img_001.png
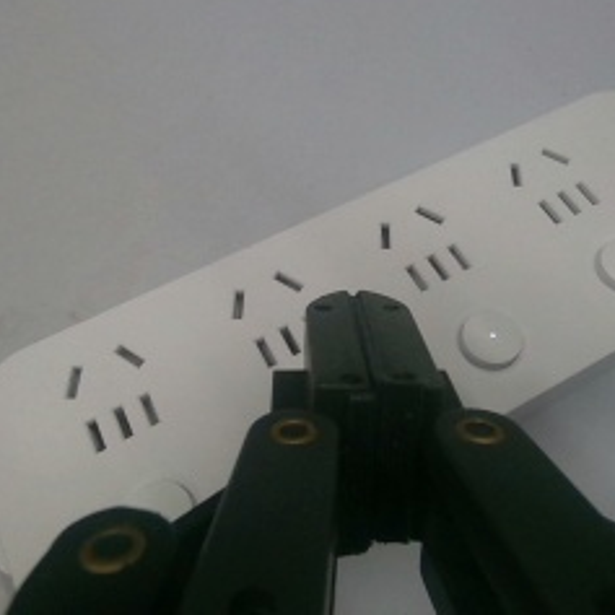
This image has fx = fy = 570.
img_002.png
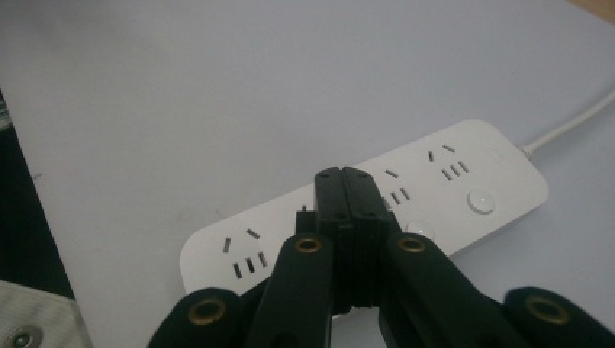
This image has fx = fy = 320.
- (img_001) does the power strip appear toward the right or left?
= left
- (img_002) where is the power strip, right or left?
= right
